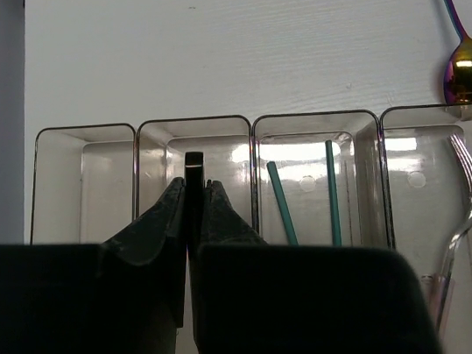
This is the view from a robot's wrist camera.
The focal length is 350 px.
Relative to the end effector, the silver fork seen at (440,295) falls on the right.
